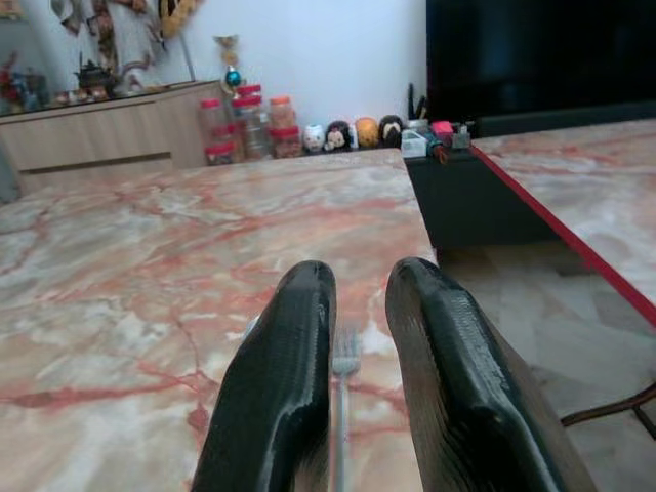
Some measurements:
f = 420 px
The distance from the camera to the point at 110,245 is 0.611m.
Of the point at 328,335 and the point at 145,454, the shallower in depth is the point at 328,335.
Compared with the point at 99,385, the point at 433,257 is farther from the lens by 0.121m.
The point at 132,193 lies at roughly 0.872m from the camera.
